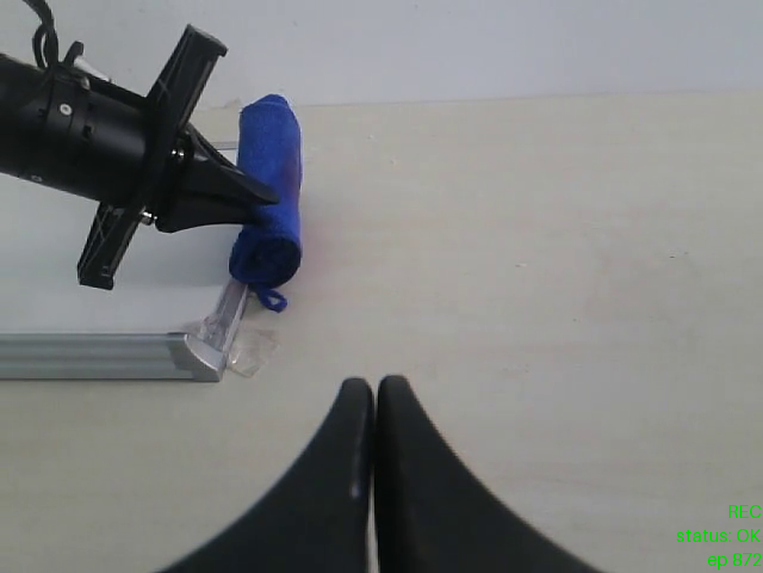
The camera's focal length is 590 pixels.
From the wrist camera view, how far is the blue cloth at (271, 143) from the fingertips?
About 352mm.

